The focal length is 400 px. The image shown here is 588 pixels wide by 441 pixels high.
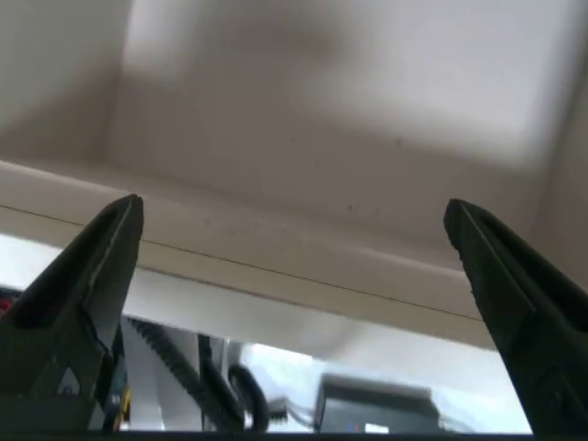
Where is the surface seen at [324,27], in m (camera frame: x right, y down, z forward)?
(0.019, -0.122, 0.254)

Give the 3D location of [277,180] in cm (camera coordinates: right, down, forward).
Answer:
(-1.1, -2.7, 26.7)

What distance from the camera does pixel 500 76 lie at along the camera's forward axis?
0.262 metres

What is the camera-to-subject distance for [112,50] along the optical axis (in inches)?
9.36

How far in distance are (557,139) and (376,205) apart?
123 millimetres

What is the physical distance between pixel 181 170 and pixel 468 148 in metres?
0.189

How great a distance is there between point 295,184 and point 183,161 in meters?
0.077

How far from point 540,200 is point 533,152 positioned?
0.105 ft

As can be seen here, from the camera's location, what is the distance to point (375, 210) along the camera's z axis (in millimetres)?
272

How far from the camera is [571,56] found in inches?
10.30

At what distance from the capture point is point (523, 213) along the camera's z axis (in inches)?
10.84

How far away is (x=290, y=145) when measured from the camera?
0.867 ft

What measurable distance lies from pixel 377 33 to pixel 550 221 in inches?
6.35

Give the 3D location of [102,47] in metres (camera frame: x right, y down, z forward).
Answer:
(-0.113, -0.102, 0.226)

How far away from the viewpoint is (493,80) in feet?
0.860

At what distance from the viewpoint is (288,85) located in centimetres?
25.9

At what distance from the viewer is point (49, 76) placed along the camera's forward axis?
183 mm
